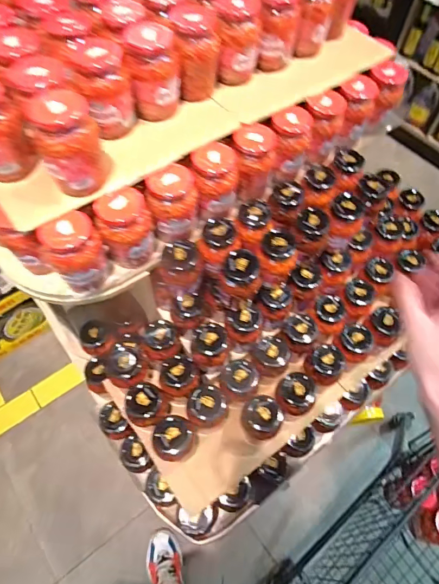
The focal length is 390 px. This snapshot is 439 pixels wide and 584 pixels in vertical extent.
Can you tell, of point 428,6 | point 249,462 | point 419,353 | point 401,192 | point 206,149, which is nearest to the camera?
point 419,353

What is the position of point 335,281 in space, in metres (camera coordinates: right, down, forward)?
(0.228, -0.020, 0.759)

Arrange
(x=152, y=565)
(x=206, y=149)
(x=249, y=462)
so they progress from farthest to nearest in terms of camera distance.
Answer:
(x=152, y=565), (x=249, y=462), (x=206, y=149)

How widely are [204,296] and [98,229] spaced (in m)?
0.239

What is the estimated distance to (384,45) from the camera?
0.785 m

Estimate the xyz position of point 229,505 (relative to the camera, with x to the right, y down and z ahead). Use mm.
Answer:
(17, 367, 665)

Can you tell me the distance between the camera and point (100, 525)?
4.389ft

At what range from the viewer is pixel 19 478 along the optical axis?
1400mm

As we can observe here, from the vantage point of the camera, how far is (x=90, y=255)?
0.543m

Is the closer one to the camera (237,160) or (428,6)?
(237,160)

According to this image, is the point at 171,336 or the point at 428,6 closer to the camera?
the point at 171,336

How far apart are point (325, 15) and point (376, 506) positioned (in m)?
1.135

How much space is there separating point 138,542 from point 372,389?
1013 mm

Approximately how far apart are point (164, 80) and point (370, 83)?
392 millimetres

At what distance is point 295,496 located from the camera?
1361 mm

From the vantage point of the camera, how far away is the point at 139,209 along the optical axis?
0.565m

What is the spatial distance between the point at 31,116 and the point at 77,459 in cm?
135.0

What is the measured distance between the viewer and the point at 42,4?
0.596 m

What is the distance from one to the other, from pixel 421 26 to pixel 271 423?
228.3cm

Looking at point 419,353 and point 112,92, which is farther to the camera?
point 112,92

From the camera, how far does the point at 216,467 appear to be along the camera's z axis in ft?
2.221

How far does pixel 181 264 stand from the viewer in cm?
61.3

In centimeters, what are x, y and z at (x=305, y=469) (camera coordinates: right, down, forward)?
(30.8, 63.9, 139.1)
